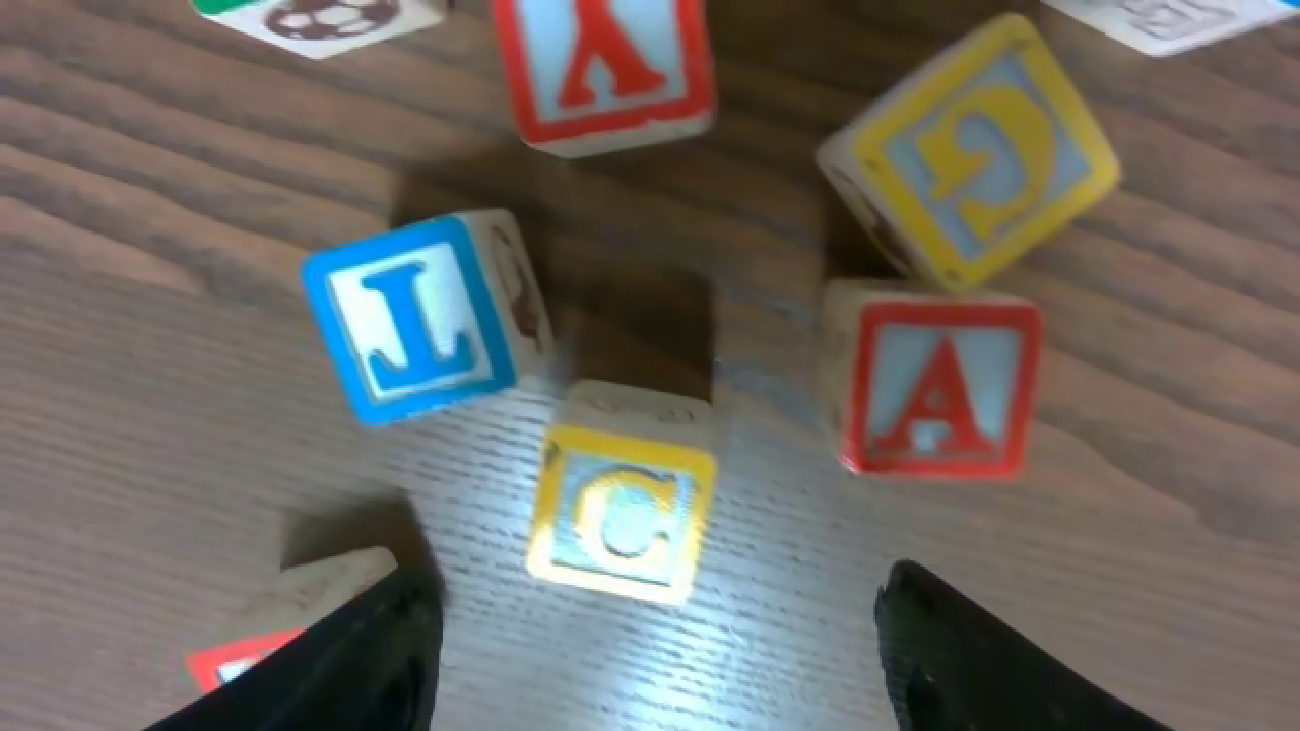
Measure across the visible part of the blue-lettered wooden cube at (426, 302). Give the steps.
Actual size ~ 3.0 cm
Edge pixels: (403, 227), (457, 402)
Size in the image = sqrt((457 - 403)**2 + (402 - 227)**2) = 183 px
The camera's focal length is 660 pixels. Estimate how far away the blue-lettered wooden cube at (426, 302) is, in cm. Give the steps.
Depth = focal length * actual size / size in the image = 660 * 3.0 / 183 = 10.8 cm
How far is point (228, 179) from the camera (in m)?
0.134
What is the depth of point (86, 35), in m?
0.129
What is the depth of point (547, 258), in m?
0.135
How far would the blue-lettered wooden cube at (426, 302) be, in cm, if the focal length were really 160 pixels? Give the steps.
Depth = focal length * actual size / size in the image = 160 * 3.0 / 183 = 2.6 cm
